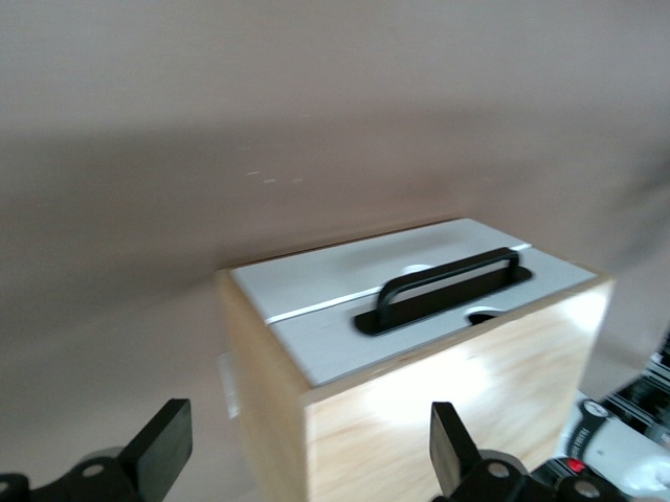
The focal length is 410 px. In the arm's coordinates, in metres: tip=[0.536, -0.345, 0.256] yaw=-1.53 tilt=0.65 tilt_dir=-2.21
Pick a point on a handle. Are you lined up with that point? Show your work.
Handle: pixel (424, 277)
Going straight down, the gripper lands at: (178, 211)
Error right in the picture ~ 0.156 m
Error up in the picture ~ -0.039 m
Picture right, in the arm's axes = (cos(yaw), sin(yaw)) = (cos(-1.53), sin(-1.53)) = (0.041, -0.999)
Picture up, in the arm's axes = (-sin(yaw), cos(yaw)) = (0.999, 0.041)
Move = error right * picture right + error up * picture up = 0.156 * (0.041, -0.999) + (-0.039) * (0.999, 0.041) = (-0.033, -0.157) m
Goal = tip + move = (0.536, -0.345) + (-0.033, -0.157) = (0.503, -0.502) m
Length of the move = sqrt((-0.033)**2 + (-0.157)**2) = 0.160 m
Lined up (within 0.02 m)? 0.160 >= 0.02, so no
